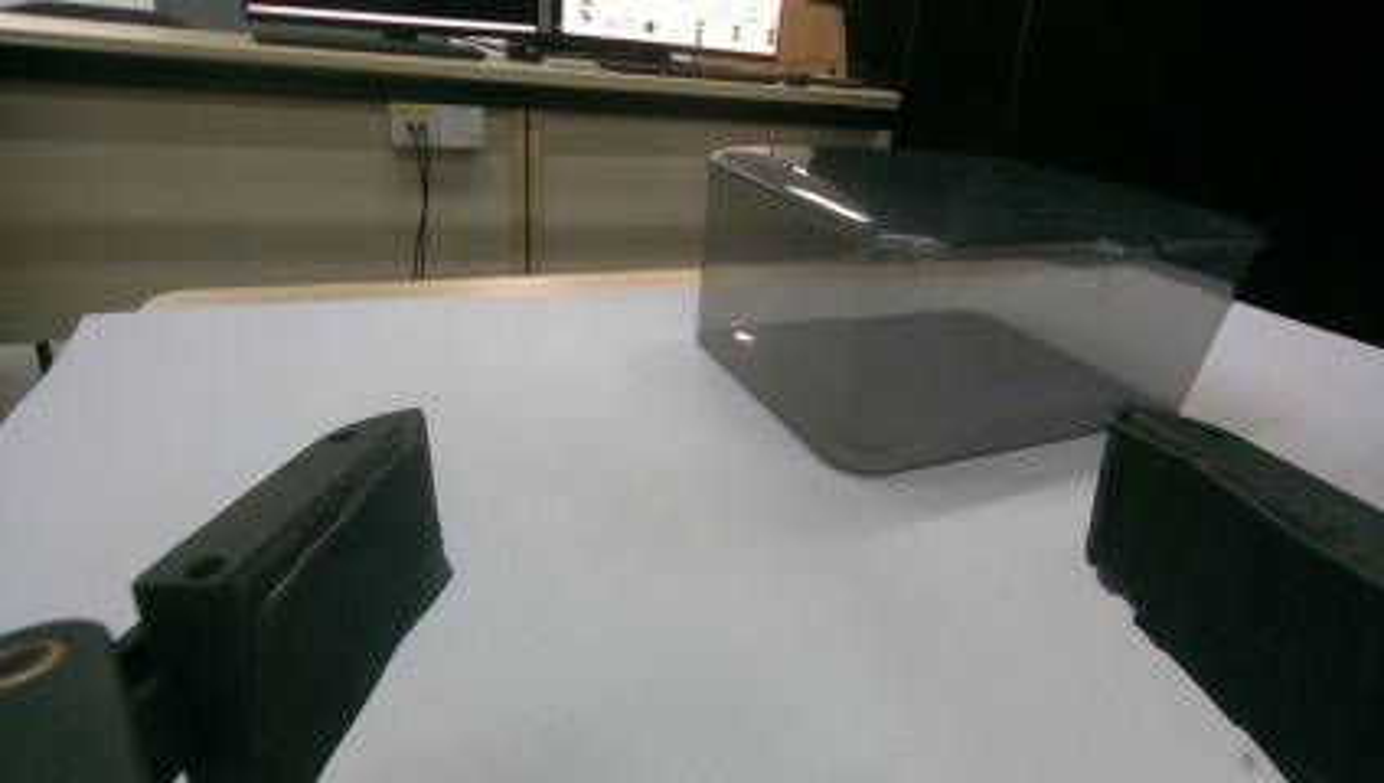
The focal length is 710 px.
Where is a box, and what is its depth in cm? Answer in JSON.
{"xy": [961, 301], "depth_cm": 26.6}
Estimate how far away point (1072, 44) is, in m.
1.362
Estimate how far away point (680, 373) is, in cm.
36.6
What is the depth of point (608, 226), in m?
1.625
